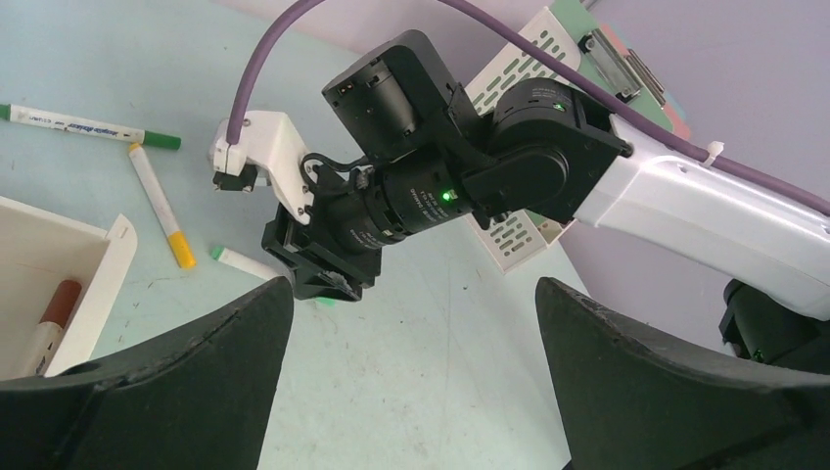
Straight-line range from the fingertips to the white marker at (x=177, y=240): 27.7 centimetres.
With respect to the fingers, the teal-capped marker at (x=22, y=115) is located on the left.
